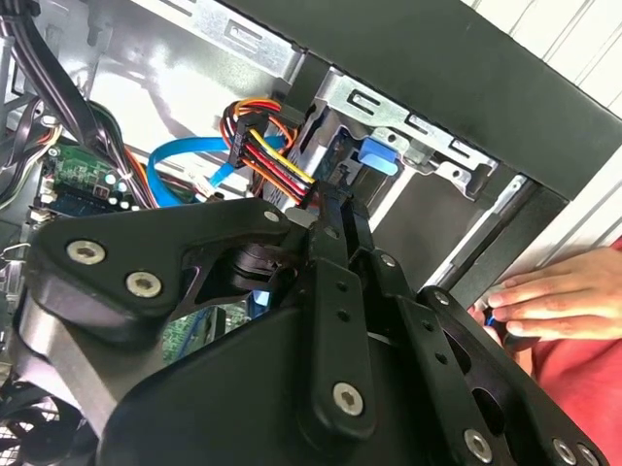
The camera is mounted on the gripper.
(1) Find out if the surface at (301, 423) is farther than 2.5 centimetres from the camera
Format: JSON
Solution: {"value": true}
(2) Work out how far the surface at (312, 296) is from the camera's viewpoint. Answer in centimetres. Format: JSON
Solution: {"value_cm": 8.7}
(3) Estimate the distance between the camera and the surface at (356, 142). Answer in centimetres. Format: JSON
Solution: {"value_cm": 16.6}
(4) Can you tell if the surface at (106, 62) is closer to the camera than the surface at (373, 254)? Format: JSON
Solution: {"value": false}
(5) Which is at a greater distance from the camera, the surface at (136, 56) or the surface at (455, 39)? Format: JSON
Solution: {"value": "surface at (136, 56)"}
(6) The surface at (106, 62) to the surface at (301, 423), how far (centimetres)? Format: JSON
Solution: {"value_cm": 30.0}
